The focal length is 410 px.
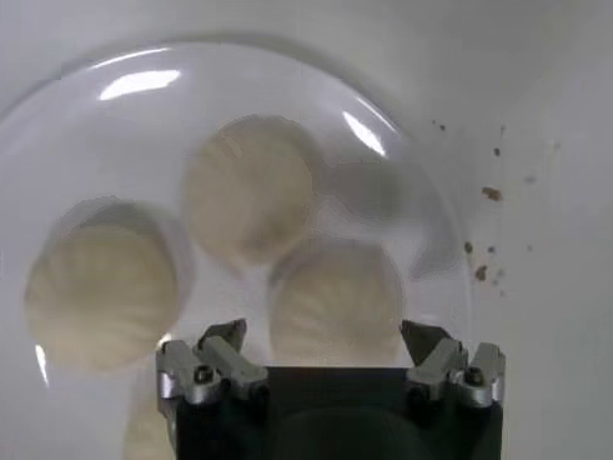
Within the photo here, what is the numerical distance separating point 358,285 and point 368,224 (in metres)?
0.040

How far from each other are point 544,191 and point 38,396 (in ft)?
1.163

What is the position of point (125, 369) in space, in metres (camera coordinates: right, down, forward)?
(-0.110, 0.084, 0.246)

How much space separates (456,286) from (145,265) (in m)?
0.197

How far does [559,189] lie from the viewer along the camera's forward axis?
29.0cm

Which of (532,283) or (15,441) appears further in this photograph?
(532,283)

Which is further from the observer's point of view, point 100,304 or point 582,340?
point 582,340

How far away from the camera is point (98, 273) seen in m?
0.237

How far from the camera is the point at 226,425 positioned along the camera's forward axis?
13.3 cm

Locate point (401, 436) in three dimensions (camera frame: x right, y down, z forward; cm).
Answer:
(2.9, 6.4, 12.5)

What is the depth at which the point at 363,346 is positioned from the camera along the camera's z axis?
27.0 centimetres

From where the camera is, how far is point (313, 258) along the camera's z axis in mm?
263

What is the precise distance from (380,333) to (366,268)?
44 mm

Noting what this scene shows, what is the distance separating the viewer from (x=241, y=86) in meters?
0.246

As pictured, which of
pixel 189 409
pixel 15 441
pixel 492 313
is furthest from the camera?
pixel 492 313

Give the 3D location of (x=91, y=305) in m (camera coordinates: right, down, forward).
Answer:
(-0.123, 0.043, 0.233)

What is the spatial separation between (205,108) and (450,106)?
0.163 m

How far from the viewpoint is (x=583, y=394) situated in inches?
11.48

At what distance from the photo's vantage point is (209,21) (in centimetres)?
25.9

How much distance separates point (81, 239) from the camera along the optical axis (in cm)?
24.0

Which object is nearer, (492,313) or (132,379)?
(132,379)

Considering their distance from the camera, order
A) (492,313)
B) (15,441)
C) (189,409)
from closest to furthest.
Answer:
1. (189,409)
2. (15,441)
3. (492,313)

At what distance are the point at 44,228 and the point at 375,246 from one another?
0.659 feet
